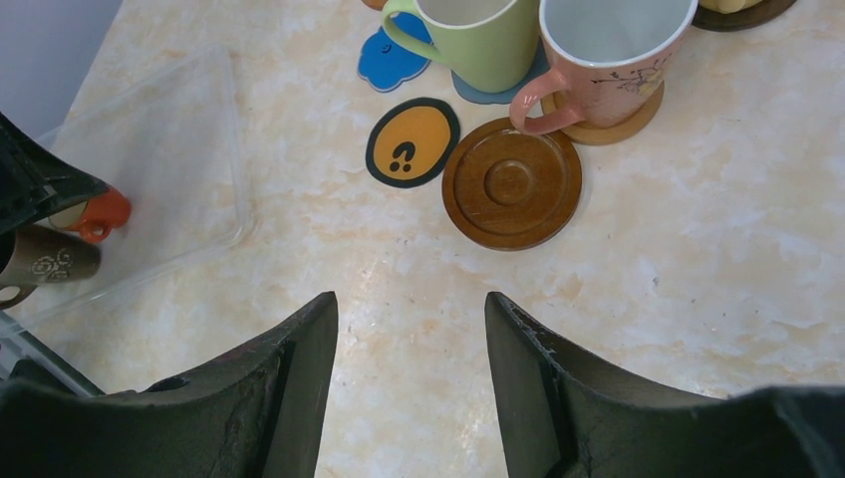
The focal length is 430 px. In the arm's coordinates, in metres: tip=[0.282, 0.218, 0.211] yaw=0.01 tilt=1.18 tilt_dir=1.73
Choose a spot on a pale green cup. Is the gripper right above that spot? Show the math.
Pale green cup: pixel (485, 30)
Where the gripper would land: (501, 337)
Error right in the image ≈ 0.016 m, ignoring height (the point only appears left of the landing spot because of the viewpoint)
Error up in the image ≈ 0.185 m
Image right, in the arm's axes = (cos(yaw), sin(yaw)) = (cos(0.01), sin(0.01)) = (1.000, 0.010)
Image up, in the arm's axes = (-sin(yaw), cos(yaw)) = (-0.010, 1.000)
Move = error right * image right + error up * image up = 0.016 * (1.000, 0.010) + 0.185 * (-0.010, 1.000) = (0.014, 0.185) m
Target = tip + move = (0.282, 0.218) + (0.014, 0.185) = (0.296, 0.403) m
Length of the move = sqrt(0.014^2 + 0.185^2) = 0.186 m
Lined up (within 0.02 m)? 0.186 >= 0.02, so no
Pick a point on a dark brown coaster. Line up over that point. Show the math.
Dark brown coaster: pixel (711, 20)
Where the gripper would land: (501, 337)
Error right in the image ≈ 0.171 m
Error up in the image ≈ 0.227 m
Image right, in the arm's axes = (cos(yaw), sin(yaw)) = (cos(0.01), sin(0.01)) = (1.000, 0.010)
Image up, in the arm's axes = (-sin(yaw), cos(yaw)) = (-0.010, 1.000)
Move = error right * image right + error up * image up = 0.171 * (1.000, 0.010) + 0.227 * (-0.010, 1.000) = (0.169, 0.229) m
Target = tip + move = (0.282, 0.218) + (0.169, 0.229) = (0.451, 0.447) m
Length of the move = sqrt(0.169^2 + 0.229^2) = 0.285 m
Lined up already (within 0.02 m)? 0.285 >= 0.02, so no
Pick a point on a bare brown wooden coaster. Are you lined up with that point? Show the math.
Bare brown wooden coaster: pixel (511, 176)
Where the gripper would land: (501, 337)
Error right in the image ≈ 0.016 m
Error up in the image ≈ 0.125 m
Image right, in the arm's axes = (cos(yaw), sin(yaw)) = (cos(0.01), sin(0.01)) = (1.000, 0.010)
Image up, in the arm's axes = (-sin(yaw), cos(yaw)) = (-0.010, 1.000)
Move = error right * image right + error up * image up = 0.016 * (1.000, 0.010) + 0.125 * (-0.010, 1.000) = (0.015, 0.125) m
Target = tip + move = (0.282, 0.218) + (0.015, 0.125) = (0.297, 0.343) m
Length of the move = sqrt(0.015^2 + 0.125^2) = 0.126 m
Lined up (within 0.02 m)? 0.126 >= 0.02, so no
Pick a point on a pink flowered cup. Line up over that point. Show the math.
Pink flowered cup: pixel (611, 39)
Where the gripper would land: (501, 337)
Error right in the image ≈ 0.095 m
Error up in the image ≈ 0.199 m
Image right, in the arm's axes = (cos(yaw), sin(yaw)) = (cos(0.01), sin(0.01)) = (1.000, 0.010)
Image up, in the arm's axes = (-sin(yaw), cos(yaw)) = (-0.010, 1.000)
Move = error right * image right + error up * image up = 0.095 * (1.000, 0.010) + 0.199 * (-0.010, 1.000) = (0.093, 0.200) m
Target = tip + move = (0.282, 0.218) + (0.093, 0.200) = (0.375, 0.418) m
Length of the move = sqrt(0.093^2 + 0.200^2) = 0.221 m
Lined up already (within 0.02 m)? 0.221 >= 0.02, so no
